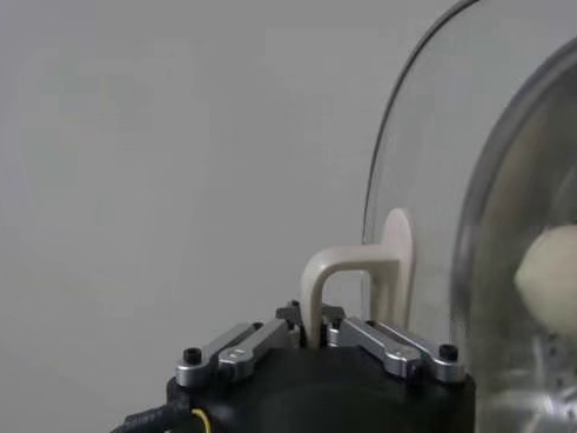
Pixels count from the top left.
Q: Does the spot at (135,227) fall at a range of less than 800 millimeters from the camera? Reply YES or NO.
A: YES
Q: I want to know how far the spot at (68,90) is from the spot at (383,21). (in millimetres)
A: 421
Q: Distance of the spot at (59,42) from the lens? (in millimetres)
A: 508
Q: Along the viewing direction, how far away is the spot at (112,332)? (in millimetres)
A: 535
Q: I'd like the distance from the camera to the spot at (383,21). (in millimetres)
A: 491
